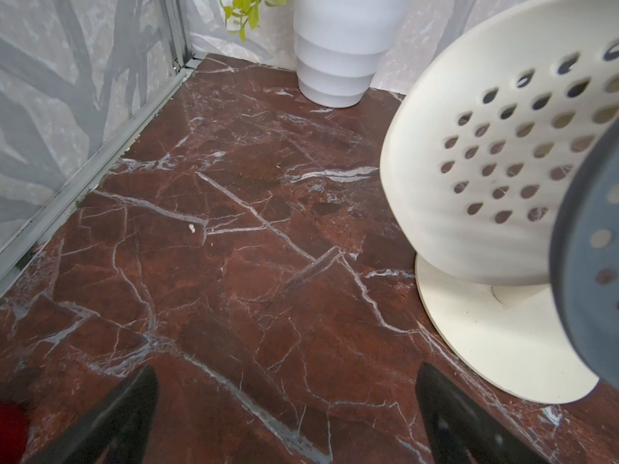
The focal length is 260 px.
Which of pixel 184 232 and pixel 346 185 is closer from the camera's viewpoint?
pixel 184 232

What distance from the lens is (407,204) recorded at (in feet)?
0.487

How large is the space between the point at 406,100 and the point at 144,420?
17.7 centimetres

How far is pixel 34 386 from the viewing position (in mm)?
137

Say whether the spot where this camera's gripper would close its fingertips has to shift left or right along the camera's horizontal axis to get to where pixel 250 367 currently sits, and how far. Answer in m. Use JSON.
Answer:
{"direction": "left", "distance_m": 0.030}

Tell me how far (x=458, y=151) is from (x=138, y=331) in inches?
8.46

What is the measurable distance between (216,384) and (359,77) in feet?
1.049

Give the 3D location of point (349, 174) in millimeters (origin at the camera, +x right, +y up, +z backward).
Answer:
(40, 57, -277)

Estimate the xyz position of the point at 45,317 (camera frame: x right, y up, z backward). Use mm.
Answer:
(-172, -52, -156)

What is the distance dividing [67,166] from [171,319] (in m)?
0.236

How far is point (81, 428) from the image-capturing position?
6.1 centimetres

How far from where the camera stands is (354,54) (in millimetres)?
282

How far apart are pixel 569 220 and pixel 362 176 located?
215 mm

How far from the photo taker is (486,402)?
178mm

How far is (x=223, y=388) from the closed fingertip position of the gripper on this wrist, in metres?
0.084

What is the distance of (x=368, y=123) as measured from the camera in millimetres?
335

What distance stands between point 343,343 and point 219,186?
0.546ft

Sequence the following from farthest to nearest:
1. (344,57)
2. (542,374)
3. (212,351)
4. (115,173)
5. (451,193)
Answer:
(344,57) → (115,173) → (542,374) → (212,351) → (451,193)

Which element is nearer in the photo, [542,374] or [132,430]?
[132,430]

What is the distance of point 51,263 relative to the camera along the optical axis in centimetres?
17.5

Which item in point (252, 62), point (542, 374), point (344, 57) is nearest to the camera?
point (542, 374)

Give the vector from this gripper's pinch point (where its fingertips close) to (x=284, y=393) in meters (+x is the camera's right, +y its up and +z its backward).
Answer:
(-0.008, -0.043, -0.064)

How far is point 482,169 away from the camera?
5.42 inches

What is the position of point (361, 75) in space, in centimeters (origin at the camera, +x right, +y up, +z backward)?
(5.9, 17.0, -30.8)

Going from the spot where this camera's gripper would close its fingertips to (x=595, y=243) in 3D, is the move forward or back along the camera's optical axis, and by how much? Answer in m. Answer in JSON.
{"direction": "back", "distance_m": 0.022}

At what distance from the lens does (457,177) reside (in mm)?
142

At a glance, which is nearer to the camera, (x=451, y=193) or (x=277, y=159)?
(x=451, y=193)
